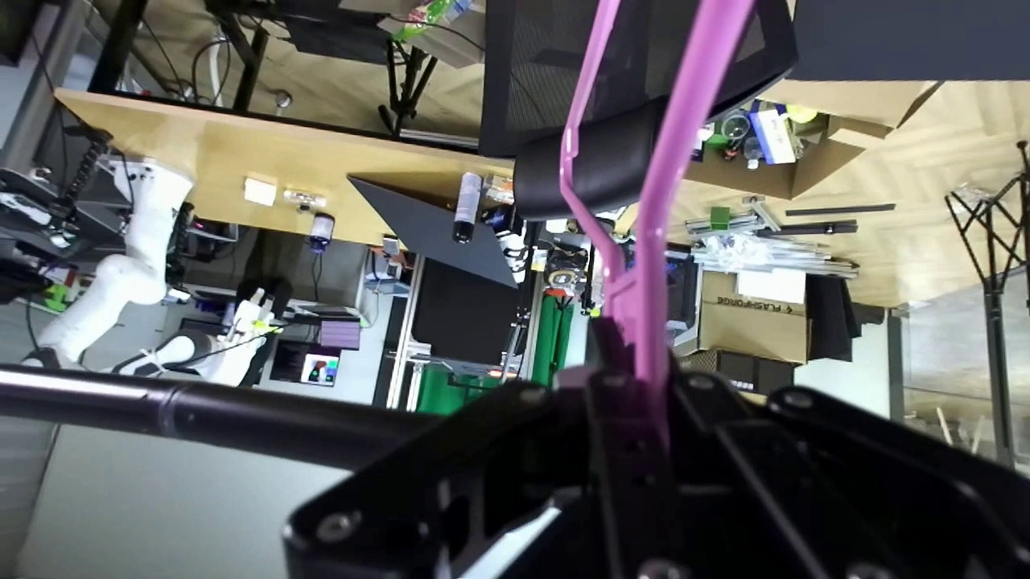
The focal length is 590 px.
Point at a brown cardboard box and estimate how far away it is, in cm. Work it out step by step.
Location: (752, 326)
Endpoints: (701, 309), (807, 325)
Apparent span = sqrt((807 - 701)^2 + (325 - 309)^2) = 107 px
Actual span ≈ 66.8 cm
Depth = focal length * actual span / apparent span = 590 * 66.8 / 107 = 368.3 cm
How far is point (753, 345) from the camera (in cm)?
369.9
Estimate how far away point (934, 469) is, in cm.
10.0
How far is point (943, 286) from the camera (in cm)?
367.3
